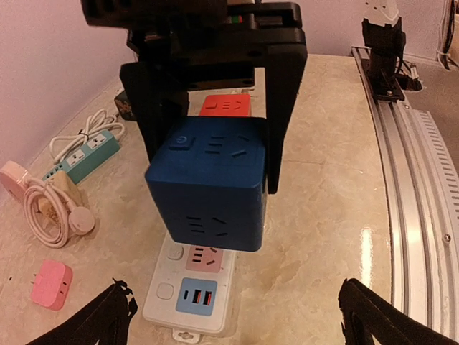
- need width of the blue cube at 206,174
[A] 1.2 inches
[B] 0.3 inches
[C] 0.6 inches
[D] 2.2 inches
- D
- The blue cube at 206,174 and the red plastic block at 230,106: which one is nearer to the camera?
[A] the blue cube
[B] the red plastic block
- A
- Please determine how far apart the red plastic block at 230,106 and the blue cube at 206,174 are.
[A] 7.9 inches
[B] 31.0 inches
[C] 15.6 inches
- A
